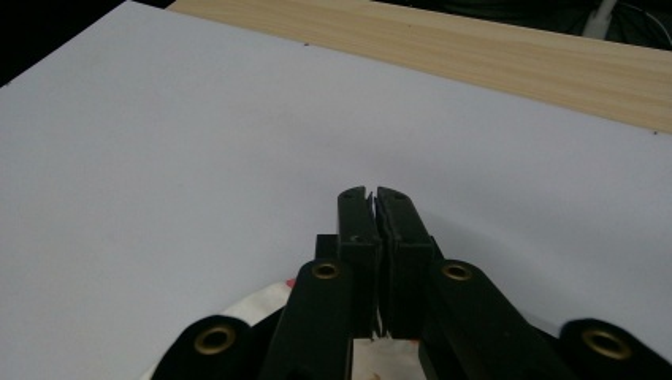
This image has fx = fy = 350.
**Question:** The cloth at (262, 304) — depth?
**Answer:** 4.5 in

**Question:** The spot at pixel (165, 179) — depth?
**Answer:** 7.4 in

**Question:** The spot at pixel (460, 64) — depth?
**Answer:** 9.4 in

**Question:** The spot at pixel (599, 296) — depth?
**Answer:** 4.9 in

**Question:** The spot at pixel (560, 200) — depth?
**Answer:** 5.8 in

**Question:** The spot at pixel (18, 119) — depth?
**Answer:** 9.4 in

